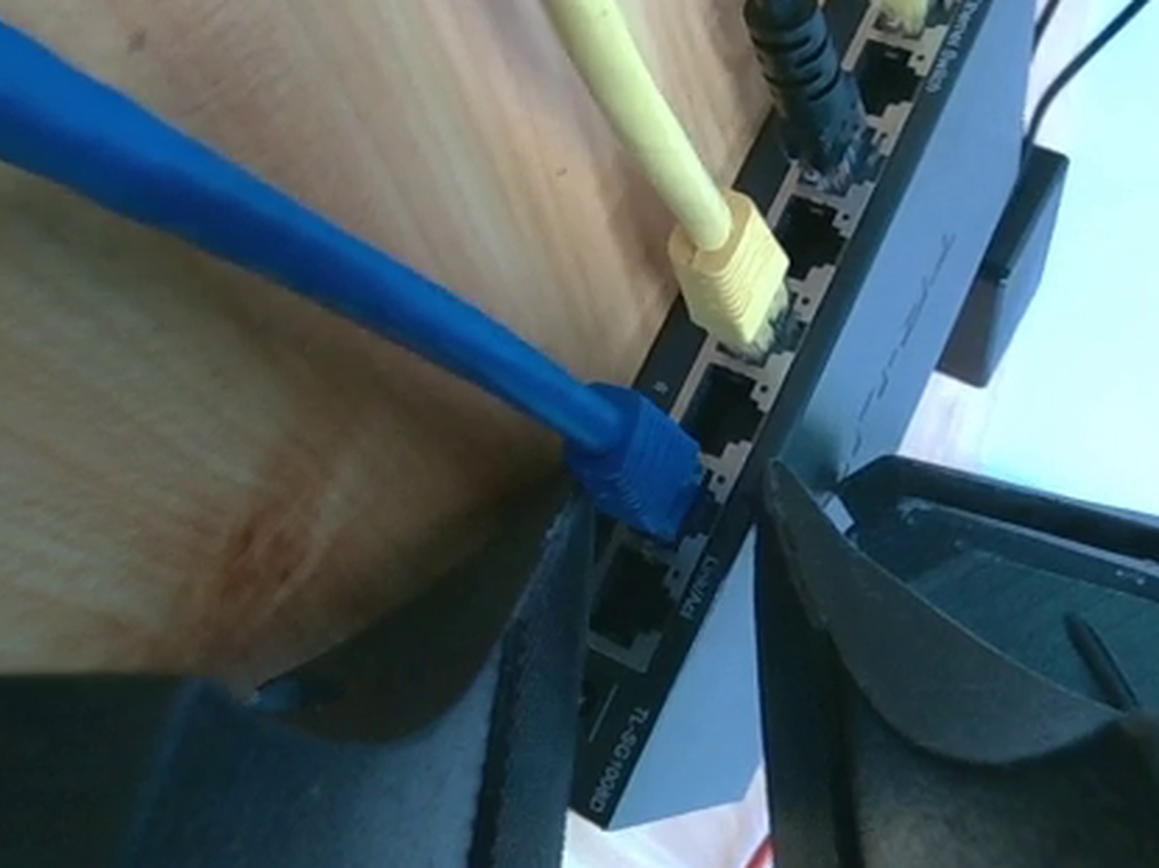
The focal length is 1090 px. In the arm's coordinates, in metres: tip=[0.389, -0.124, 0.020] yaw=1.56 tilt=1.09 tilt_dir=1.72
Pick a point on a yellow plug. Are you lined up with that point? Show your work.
Yellow plug: at (727, 269)
Where the gripper would land if lowered straight down: (667, 498)
Error right in the image ≈ 0.012 m
Error up in the image ≈ 0.032 m
Image right, in the arm's axes = (cos(yaw), sin(yaw)) = (cos(1.56), sin(1.56)) = (0.011, 1.000)
Image up, in the arm's axes = (-sin(yaw), cos(yaw)) = (-1.000, 0.011)
Move = error right × image right + error up × image up = 0.012 × (0.011, 1.000) + 0.032 × (-1.000, 0.011) = (-0.032, 0.012) m
New position = tip + move = (0.389, -0.124) + (-0.032, 0.012) = (0.357, -0.112) m
Length of the move = √((-0.032)² + 0.012²) = 0.034 m
Lined up (within 0.02 m)? 0.034 ≥ 0.02, so no
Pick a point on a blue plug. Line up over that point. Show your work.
Blue plug: at (638, 461)
Where the gripper would land if lowered straight down: (667, 498)
Error right in the image ≈ -0.012 m
Error up in the image ≈ 0.020 m
Image right, in the arm's axes = (cos(yaw), sin(yaw)) = (cos(1.56), sin(1.56)) = (0.011, 1.000)
Image up, in the arm's axes = (-sin(yaw), cos(yaw)) = (-1.000, 0.011)
Move = error right × image right + error up × image up = -0.012 × (0.011, 1.000) + 0.020 × (-1.000, 0.011) = (-0.020, -0.012) m
New position = tip + move = (0.389, -0.124) + (-0.020, -0.012) = (0.369, -0.136) m
Length of the move = √((-0.020)² + (-0.012)²) = 0.023 m
Lined up before moving (within 0.02 m)? 0.023 ≥ 0.02, so no
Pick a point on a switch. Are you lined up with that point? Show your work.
Switch: at (867, 369)
Where the gripper would land if lowered straight down: (667, 498)
Error right in the image ≈ 0.043 m
Error up in the image ≈ -0.006 m (measured in the arm's xy plane; from this camera angle, the point appears above the landing spot)
Image right, in the arm's axes = (cos(yaw), sin(yaw)) = (cos(1.56), sin(1.56)) = (0.011, 1.000)
Image up, in the arm's axes = (-sin(yaw), cos(yaw)) = (-1.000, 0.011)
Move = error right × image right + error up × image up = 0.043 × (0.011, 1.000) + (-0.006) × (-1.000, 0.011) = (0.006, 0.043) m
New position = tip + move = (0.389, -0.124) + (0.006, 0.043) = (0.395, -0.081) m
Length of the move = √(0.006² + 0.043²) = 0.043 m
Lined up (within 0.02 m)? 0.043 ≥ 0.02, so no
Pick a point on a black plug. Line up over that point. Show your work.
Black plug: at (802, 62)
Where the gripper would land if lowered straight down: (667, 498)
Error right in the image ≈ 0.033 m
Error up in the image ≈ 0.050 m
Image right, in the arm's axes = (cos(yaw), sin(yaw)) = (cos(1.56), sin(1.56)) = (0.011, 1.000)
Image up, in the arm's axes = (-sin(yaw), cos(yaw)) = (-1.000, 0.011)
Move = error right × image right + error up × image up = 0.033 × (0.011, 1.000) + 0.050 × (-1.000, 0.011) = (-0.050, 0.034) m
New position = tip + move = (0.389, -0.124) + (-0.050, 0.034) = (0.339, -0.090) m
Length of the move = √((-0.050)² + 0.034²) = 0.060 m
Lined up before moving (within 0.02 m)? 0.060 ≥ 0.02, so no
